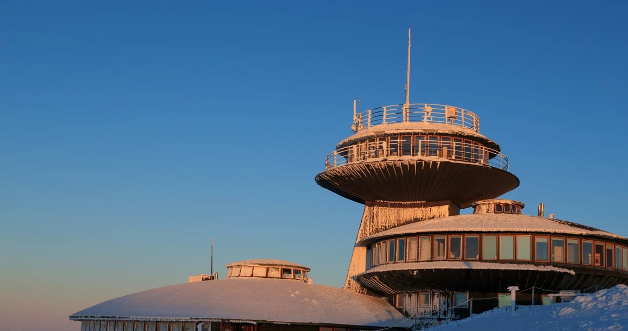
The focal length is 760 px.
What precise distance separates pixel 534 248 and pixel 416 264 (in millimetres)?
6697

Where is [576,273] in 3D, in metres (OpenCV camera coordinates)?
(14.48, 5.96, 41.87)

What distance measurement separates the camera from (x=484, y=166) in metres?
51.7

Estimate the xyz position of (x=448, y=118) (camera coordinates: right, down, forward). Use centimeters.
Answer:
(963, -338, 5462)

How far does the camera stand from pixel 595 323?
2251 cm

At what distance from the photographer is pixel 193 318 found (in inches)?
1736

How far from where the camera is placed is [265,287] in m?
50.9

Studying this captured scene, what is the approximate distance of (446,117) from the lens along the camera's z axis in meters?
54.5

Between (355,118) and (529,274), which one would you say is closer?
(529,274)

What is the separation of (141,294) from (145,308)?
5.37 m

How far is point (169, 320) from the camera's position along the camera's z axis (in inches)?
1799

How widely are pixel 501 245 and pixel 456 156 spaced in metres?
11.0

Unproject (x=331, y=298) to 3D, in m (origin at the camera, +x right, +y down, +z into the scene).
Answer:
(1.18, 8.82, 50.76)

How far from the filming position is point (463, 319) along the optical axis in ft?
99.9

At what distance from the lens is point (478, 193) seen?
55755mm

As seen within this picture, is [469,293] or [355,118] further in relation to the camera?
[355,118]

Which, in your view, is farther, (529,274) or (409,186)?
(409,186)

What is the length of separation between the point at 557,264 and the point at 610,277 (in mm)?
3458

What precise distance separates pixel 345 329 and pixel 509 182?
57.9 ft

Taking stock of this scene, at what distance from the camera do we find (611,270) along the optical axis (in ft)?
142

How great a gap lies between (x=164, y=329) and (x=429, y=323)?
16.0 meters
